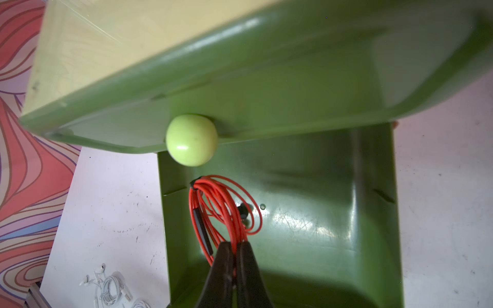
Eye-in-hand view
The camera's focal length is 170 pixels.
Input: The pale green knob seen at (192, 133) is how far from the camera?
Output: 2.8 inches
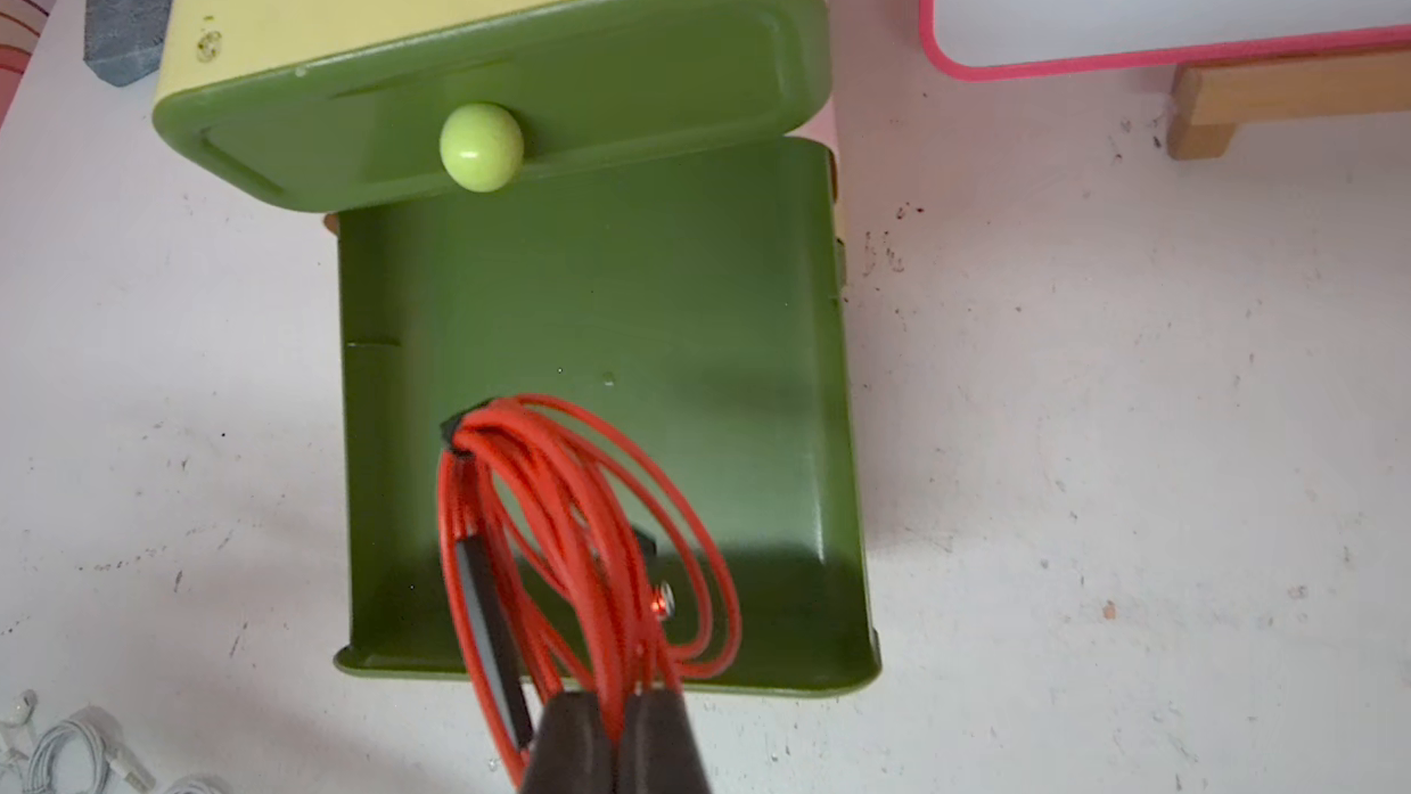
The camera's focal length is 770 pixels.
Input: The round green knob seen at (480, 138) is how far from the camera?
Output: 8.5 inches
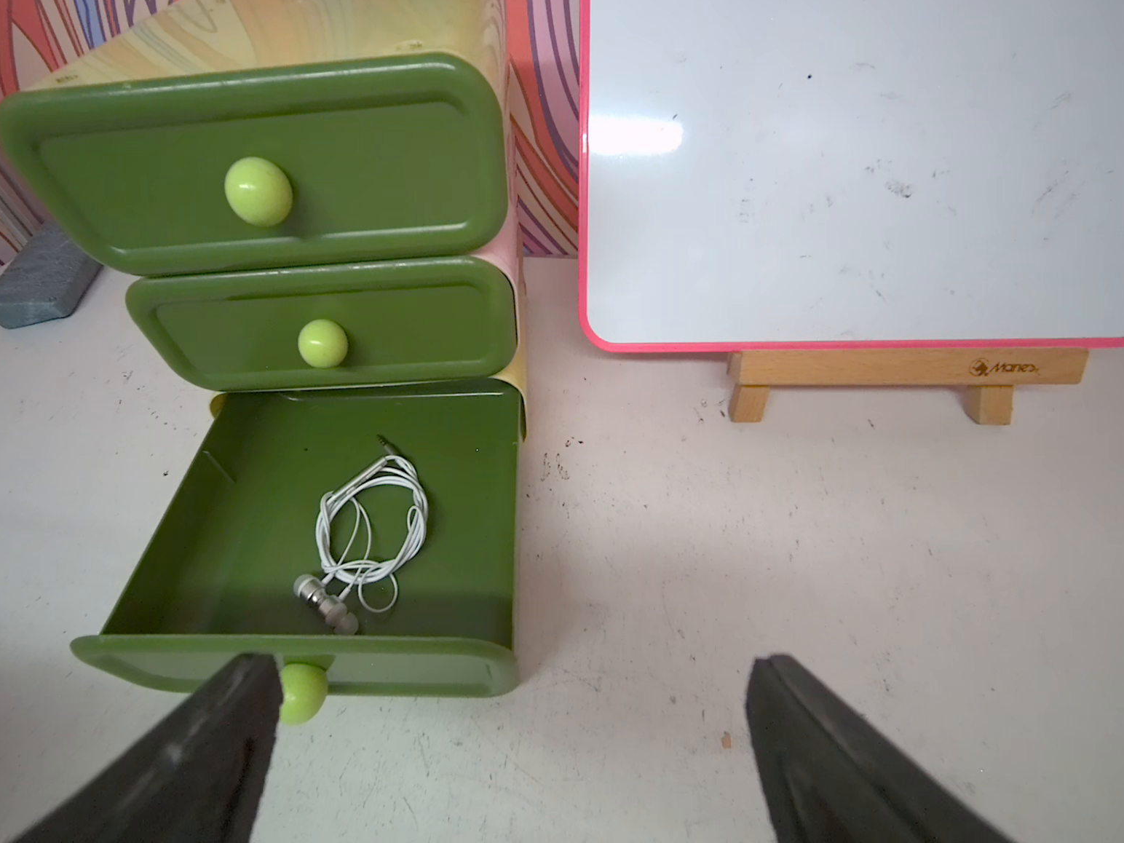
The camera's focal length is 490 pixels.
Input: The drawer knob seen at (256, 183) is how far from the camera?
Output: 7.9 inches
